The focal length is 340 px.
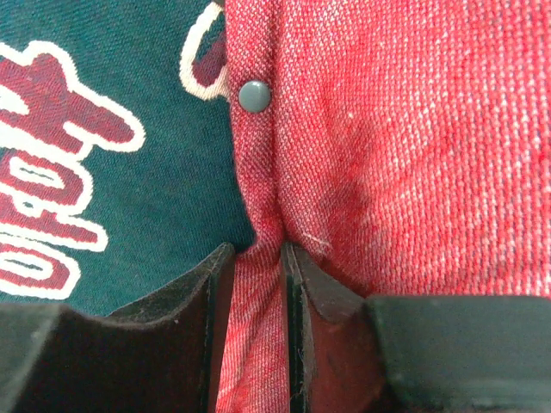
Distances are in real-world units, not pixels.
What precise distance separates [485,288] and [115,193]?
0.434 ft

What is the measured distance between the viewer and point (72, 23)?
0.371 feet

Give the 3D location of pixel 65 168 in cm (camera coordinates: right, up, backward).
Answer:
(-8.3, 1.6, -13.2)

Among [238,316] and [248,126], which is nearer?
[248,126]

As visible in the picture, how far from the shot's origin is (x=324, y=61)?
0.353 feet

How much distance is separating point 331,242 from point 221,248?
0.136 ft

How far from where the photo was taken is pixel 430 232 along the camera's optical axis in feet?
0.28

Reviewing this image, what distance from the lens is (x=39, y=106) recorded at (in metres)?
0.12

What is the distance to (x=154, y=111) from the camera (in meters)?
0.13

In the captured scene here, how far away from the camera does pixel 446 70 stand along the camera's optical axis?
8.1cm

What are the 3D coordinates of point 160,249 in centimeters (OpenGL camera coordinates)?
(-5.1, -1.8, -15.1)

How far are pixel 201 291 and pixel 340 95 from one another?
0.07 metres

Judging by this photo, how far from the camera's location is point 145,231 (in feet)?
0.48

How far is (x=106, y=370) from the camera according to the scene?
0.126ft

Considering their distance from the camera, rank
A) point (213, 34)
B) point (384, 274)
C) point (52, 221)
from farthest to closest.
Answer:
point (52, 221) → point (213, 34) → point (384, 274)

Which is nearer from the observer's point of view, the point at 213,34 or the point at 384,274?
the point at 384,274

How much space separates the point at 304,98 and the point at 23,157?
110 millimetres
